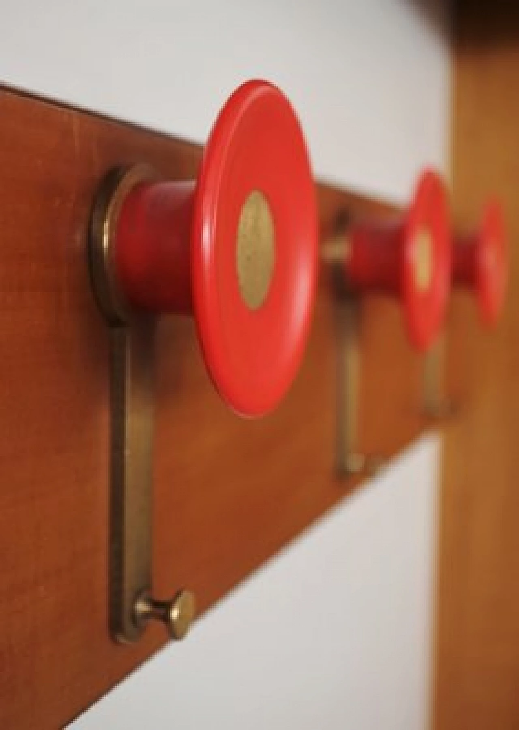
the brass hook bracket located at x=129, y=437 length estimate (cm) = 10.3
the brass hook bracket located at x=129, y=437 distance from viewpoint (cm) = 30.2
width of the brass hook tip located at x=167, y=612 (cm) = 1.4
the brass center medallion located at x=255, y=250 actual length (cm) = 2.6
